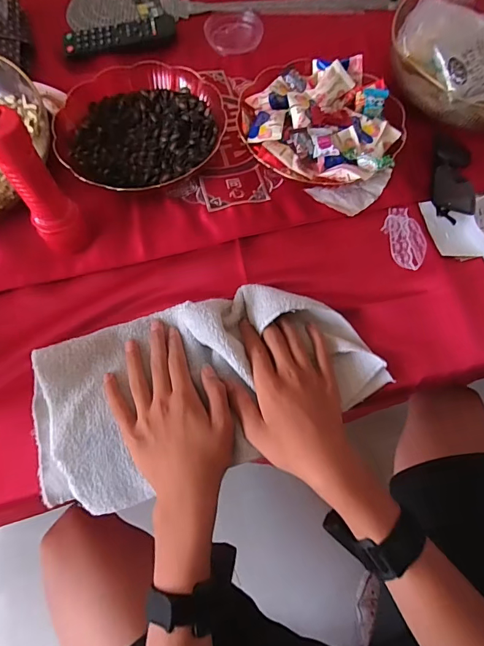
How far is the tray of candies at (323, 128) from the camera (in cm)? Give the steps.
Edges: (238, 120), (404, 120)
Physical size parallel to the image plane ≈ 20.3 cm
Apparent size = 404 − 238 = 166 px
Focal length ≈ 410 px
Depth = focal length × physical size / apparent size = 410 × 20.3 / 166 = 50.1 cm
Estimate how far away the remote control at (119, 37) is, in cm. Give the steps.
Edges: (63, 48), (176, 28)
Physical size parallel to the image plane ≈ 15.9 cm
Apparent size = √((176 − 63)² + (48 − 28)²) = 115 px
Depth = focal length × physical size / apparent size = 410 × 15.9 / 115 = 56.7 cm
